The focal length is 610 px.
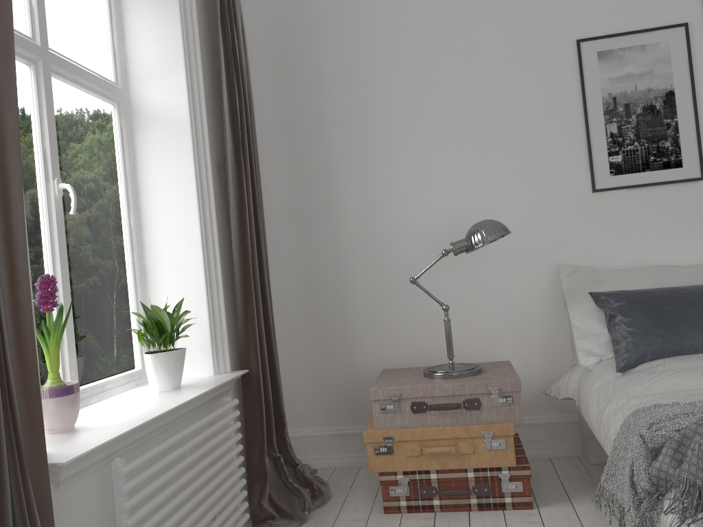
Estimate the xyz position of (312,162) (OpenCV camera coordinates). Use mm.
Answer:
(-220, -571, 3454)

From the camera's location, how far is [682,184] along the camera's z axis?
3124 millimetres

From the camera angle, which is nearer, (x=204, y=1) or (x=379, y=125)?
(x=204, y=1)

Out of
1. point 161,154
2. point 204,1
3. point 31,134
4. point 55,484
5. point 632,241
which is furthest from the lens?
point 632,241

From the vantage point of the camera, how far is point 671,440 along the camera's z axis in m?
1.60

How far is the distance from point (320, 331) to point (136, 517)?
1.82 metres

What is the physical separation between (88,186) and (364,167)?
4.92ft

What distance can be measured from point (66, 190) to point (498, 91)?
2208 millimetres

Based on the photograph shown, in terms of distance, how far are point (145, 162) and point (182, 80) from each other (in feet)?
1.31

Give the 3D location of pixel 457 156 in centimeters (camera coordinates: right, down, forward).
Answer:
(58, -59, 332)

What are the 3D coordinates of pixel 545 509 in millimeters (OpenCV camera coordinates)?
(813, 1032, 2553)

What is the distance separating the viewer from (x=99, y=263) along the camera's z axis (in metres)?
2.46

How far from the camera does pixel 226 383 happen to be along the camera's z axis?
2.54 m

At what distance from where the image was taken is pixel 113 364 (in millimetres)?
2490

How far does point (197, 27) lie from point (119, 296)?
126cm

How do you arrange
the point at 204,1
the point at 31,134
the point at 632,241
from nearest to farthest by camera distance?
the point at 31,134
the point at 204,1
the point at 632,241

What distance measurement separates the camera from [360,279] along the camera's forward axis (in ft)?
11.2

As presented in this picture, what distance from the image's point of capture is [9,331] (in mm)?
1347

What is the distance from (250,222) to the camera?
2892mm

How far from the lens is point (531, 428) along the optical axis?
3.24m

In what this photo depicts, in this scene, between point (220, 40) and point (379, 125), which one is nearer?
point (220, 40)

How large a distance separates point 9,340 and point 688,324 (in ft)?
8.03

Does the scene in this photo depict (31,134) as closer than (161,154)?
Yes
